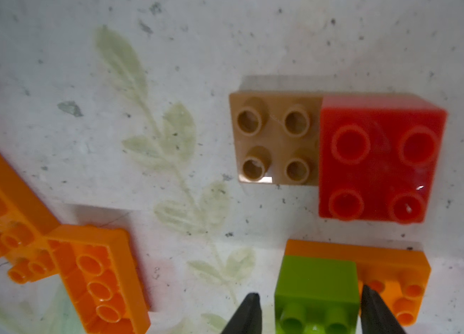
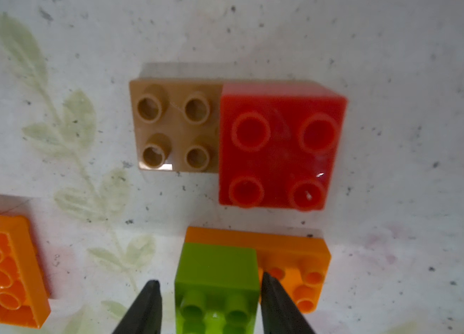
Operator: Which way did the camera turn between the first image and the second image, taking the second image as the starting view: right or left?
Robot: left
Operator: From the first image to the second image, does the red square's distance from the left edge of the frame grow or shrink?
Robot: shrink
